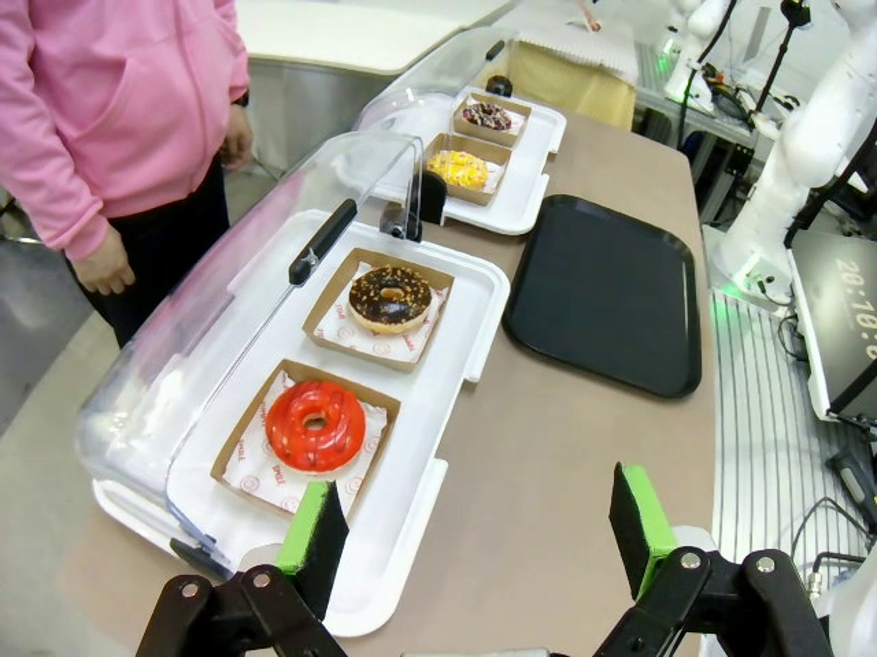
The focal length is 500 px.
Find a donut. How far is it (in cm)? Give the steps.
Location: (315, 423)
Endpoints: (266, 427), (363, 427)
Apparent span = 363 - 266 = 97 px
True span ≈ 8.9 cm
Depth = focal length · true span / apparent span = 500 · 8.9 / 97 = 45.9 cm
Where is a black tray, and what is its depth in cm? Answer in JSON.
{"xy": [604, 294], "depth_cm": 65.3}
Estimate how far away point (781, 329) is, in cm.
85.7
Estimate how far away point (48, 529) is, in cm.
109.0
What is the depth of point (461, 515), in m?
0.438
